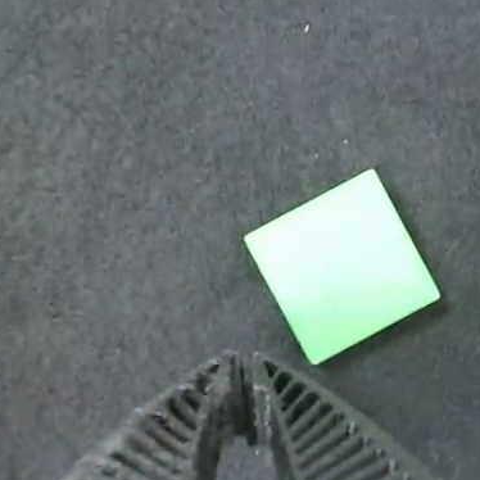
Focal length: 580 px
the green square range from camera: 0.14 metres
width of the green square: 0.03 metres
